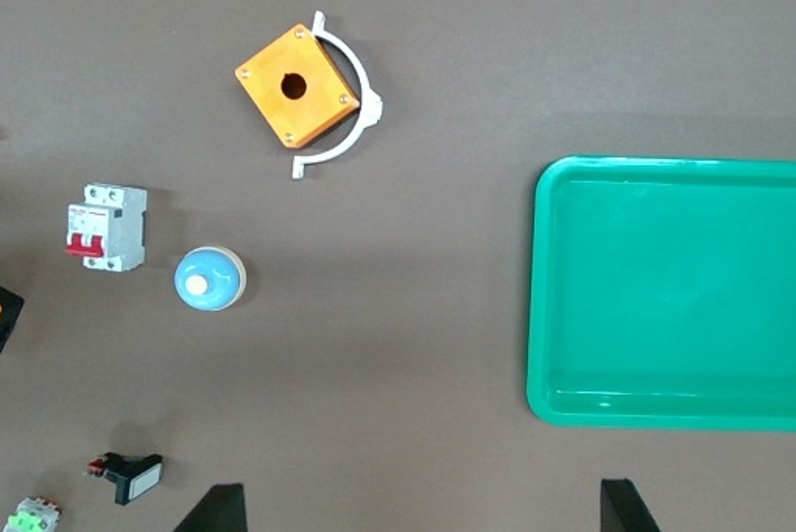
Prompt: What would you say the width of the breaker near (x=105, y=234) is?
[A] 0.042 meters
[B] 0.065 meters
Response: [B] 0.065 meters

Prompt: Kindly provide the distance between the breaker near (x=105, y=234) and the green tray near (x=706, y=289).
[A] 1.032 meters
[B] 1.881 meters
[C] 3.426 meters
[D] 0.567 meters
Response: [D] 0.567 meters

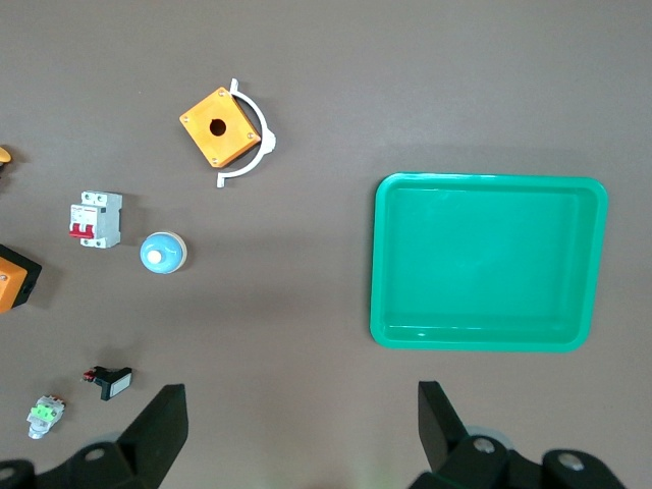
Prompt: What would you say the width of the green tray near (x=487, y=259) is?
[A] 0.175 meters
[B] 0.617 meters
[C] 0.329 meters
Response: [C] 0.329 meters

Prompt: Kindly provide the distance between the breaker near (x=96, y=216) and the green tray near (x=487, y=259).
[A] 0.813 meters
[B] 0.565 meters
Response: [B] 0.565 meters

